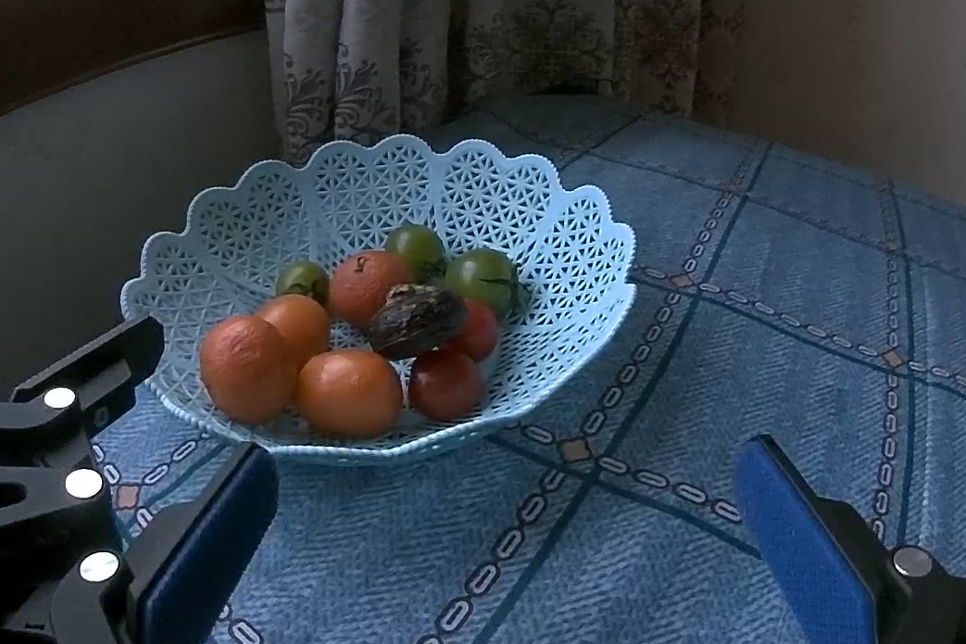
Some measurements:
To fit around the dark wrinkled purple-brown fruit at pixel (x=415, y=321), the fingers should spread 1.4 inches.
